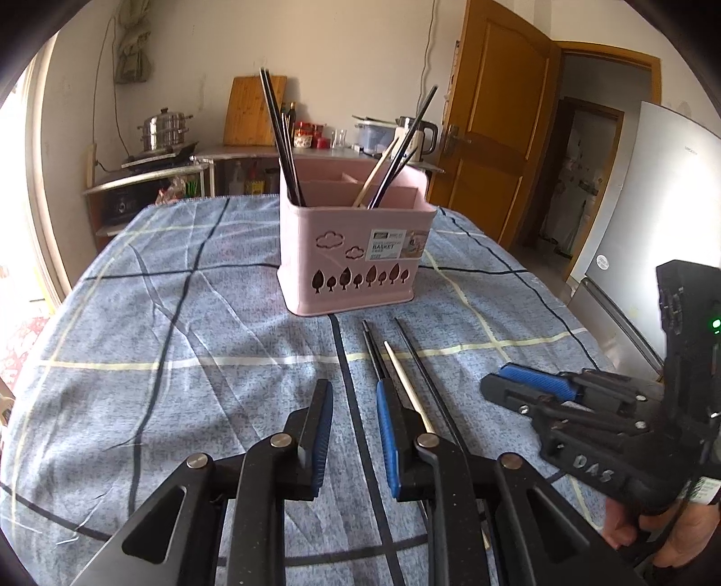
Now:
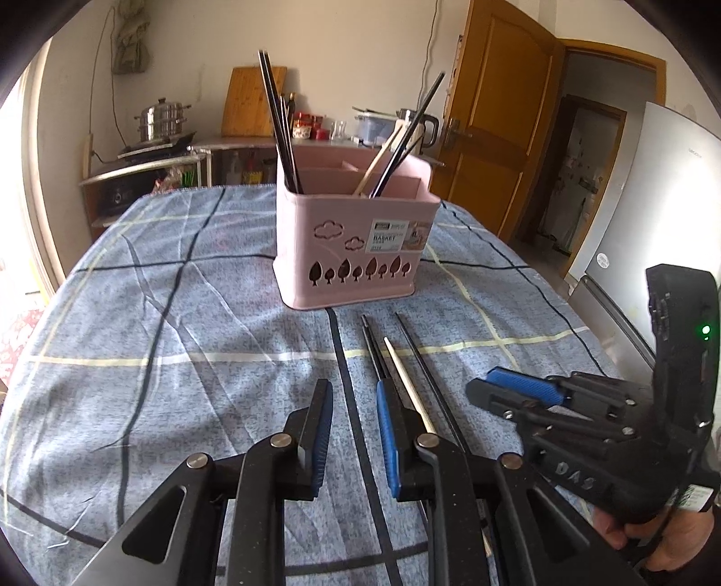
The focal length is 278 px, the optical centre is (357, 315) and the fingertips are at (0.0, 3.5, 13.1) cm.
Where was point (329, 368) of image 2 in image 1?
[331, 371]
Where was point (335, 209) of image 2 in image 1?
[336, 220]
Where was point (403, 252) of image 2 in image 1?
[401, 260]
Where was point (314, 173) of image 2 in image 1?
[315, 186]
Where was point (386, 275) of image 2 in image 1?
[385, 282]
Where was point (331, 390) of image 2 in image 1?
[332, 391]
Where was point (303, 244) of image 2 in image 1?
[305, 254]
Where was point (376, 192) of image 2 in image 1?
[374, 203]
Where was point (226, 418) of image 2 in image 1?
[235, 418]
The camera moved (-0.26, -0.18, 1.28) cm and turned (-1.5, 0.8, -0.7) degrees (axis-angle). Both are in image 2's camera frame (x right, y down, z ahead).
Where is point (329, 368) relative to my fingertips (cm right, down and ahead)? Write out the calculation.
Same point in image 1: (331, 371)
Lens distortion: small
Corrected for the turn = (331, 371) rotated by (1.5, -0.8, 0.7) degrees = (327, 363)
Disparity in y = 363 - 368 = -5 px, too small to triangulate
Estimated depth ~ 21.3 cm
Right of the camera = (x - centre x) * depth / focal length = (329 - 357) * 21.3 / 278 = -2.1 cm
Down from the camera = (y - centre y) * depth / focal length = (368 - 315) * 21.3 / 278 = 4.1 cm
Offset = (right, down, depth) - fingertips = (-2.1, 4.1, 21.3) - (0.0, 3.5, 13.1) = (-2.1, 0.6, 8.2) cm
Would closing now pinch that exact spot? no
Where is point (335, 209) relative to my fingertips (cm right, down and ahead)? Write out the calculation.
Same point in image 1: (336, 220)
Lens distortion: small
Corrected for the turn = (336, 220) rotated by (1.5, -0.8, 0.7) degrees = (333, 211)
Disparity in x = 333 - 335 = -2 px, too small to triangulate
Estimated depth ~ 20.9 cm
Right of the camera ~ -1.7 cm
Down from the camera ~ -8.4 cm
Offset = (right, down, depth) - fingertips = (-1.7, -8.4, 20.9) - (0.0, 3.5, 13.1) = (-1.7, -11.9, 7.8) cm
Would closing now pinch that exact spot? no
